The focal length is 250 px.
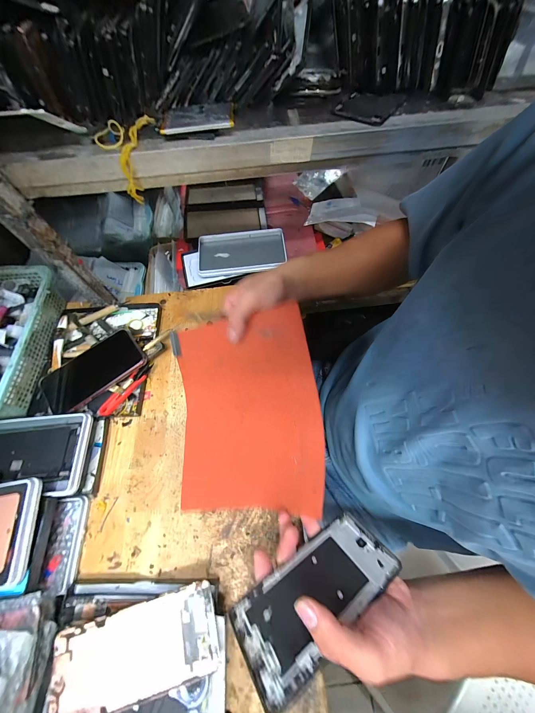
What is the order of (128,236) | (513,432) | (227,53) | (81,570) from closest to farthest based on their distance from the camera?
(513,432)
(227,53)
(81,570)
(128,236)

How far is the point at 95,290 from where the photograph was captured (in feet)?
1.331

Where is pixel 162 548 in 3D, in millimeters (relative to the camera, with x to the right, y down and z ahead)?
(-130, 239, 306)

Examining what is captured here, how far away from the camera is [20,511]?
0.874ft

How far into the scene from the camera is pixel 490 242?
0.191m

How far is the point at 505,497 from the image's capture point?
0.195 m

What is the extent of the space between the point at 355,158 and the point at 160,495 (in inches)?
19.49

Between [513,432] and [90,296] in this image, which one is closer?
[513,432]

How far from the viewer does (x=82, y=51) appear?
229 mm

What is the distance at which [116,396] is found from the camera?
37.0 centimetres

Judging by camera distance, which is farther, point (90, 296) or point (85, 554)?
point (90, 296)

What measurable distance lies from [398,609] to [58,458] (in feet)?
1.346

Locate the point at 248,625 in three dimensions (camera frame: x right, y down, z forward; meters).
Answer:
(-0.016, 0.229, 0.208)

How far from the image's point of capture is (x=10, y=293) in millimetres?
388

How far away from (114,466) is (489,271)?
473mm

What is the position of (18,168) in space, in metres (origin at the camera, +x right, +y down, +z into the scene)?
(-0.272, -0.206, 0.268)

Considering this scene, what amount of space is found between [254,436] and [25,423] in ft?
1.021

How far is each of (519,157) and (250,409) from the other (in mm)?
338

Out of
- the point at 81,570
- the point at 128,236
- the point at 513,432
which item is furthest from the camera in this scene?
the point at 128,236

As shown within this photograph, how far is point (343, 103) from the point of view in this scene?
0.288 m

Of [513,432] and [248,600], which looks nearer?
[513,432]

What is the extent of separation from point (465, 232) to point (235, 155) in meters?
0.250

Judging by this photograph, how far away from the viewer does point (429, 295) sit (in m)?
0.241
